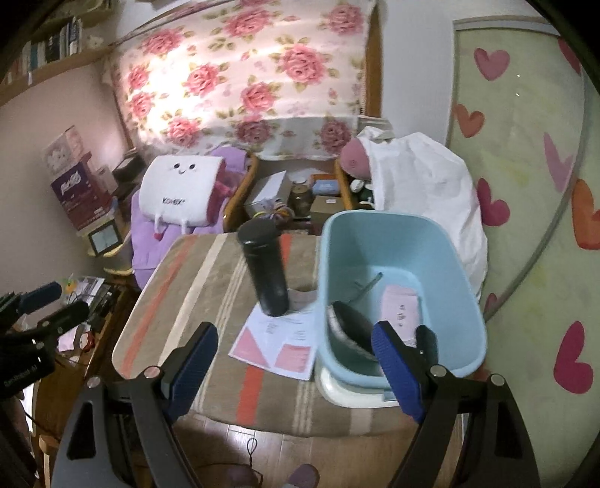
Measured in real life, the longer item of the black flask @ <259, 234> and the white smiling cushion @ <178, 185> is the white smiling cushion.
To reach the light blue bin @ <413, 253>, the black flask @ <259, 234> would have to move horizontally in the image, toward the right.
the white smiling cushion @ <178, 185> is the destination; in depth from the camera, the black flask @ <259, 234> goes farther
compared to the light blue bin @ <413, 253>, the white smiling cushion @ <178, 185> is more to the left in this shot.
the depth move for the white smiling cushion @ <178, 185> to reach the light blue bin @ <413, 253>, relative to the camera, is closer
